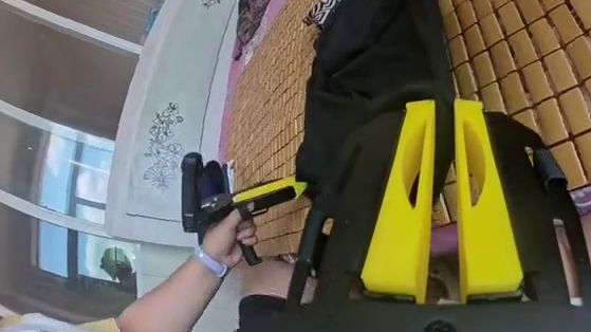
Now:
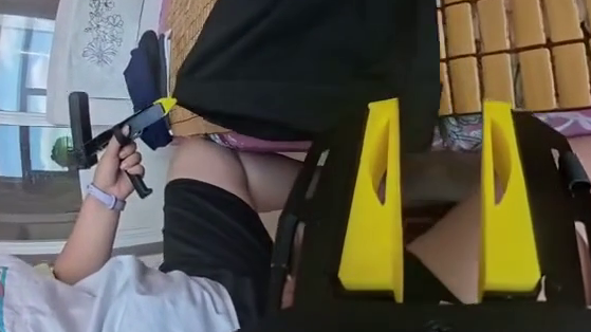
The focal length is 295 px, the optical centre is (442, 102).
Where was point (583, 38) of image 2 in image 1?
out of view
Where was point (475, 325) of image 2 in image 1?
on the gripper
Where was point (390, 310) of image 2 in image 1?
on the gripper
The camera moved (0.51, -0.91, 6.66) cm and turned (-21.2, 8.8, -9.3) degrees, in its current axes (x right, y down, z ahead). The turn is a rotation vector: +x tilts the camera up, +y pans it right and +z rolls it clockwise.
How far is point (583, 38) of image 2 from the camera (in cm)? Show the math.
Same point in image 1: out of view, so can't triangulate
Depth by eye ≈ 17.0 cm
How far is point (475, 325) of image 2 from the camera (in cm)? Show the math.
Same point in image 1: it moves with the camera, so can't triangulate
Depth by eye ≈ 4.5 cm
